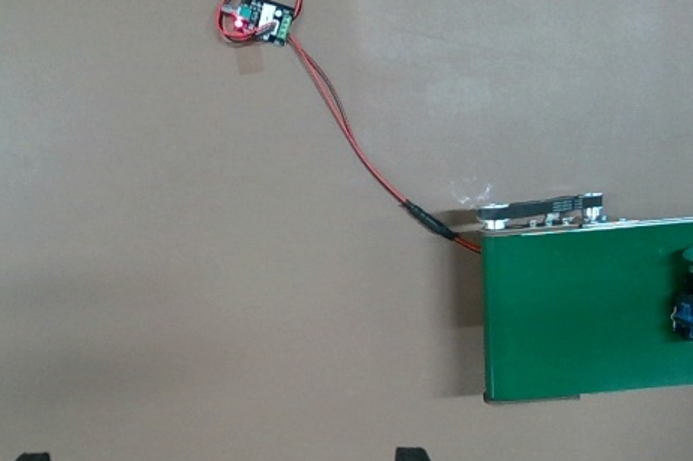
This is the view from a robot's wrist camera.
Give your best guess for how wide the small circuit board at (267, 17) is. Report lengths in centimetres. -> 3.4 centimetres
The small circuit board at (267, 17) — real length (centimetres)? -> 5.0 centimetres
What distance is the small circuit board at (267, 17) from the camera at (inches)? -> 20.7 inches
